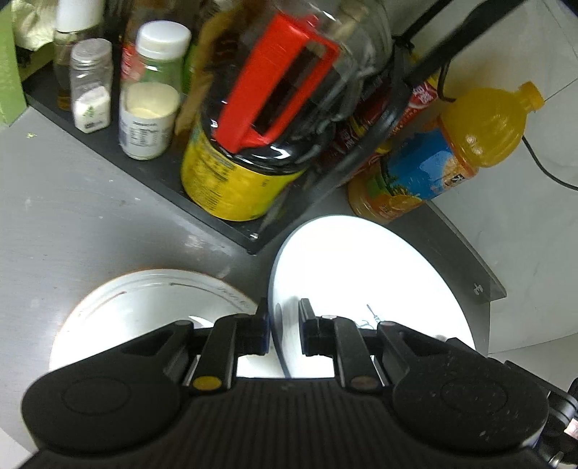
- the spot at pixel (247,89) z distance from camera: 123 mm
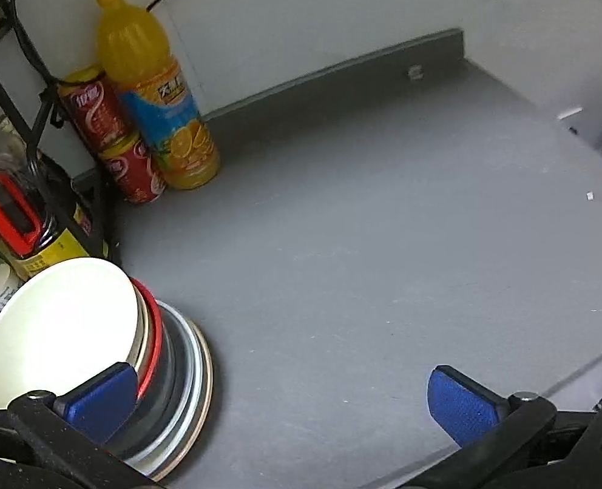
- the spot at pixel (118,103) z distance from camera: 504 mm
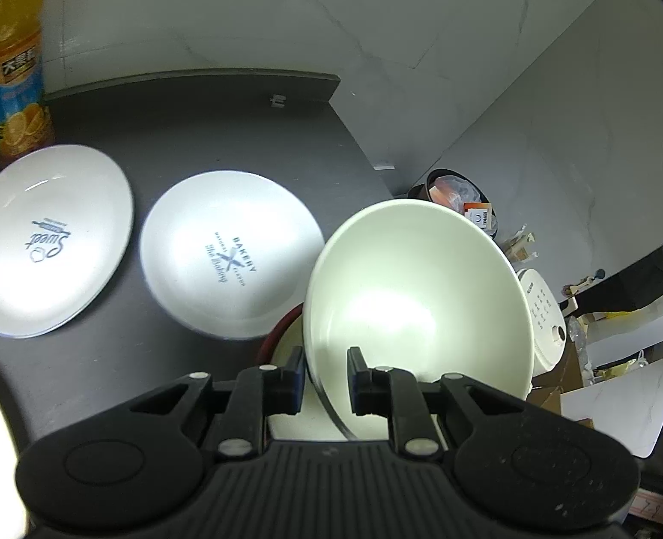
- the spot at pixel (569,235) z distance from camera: 662 mm
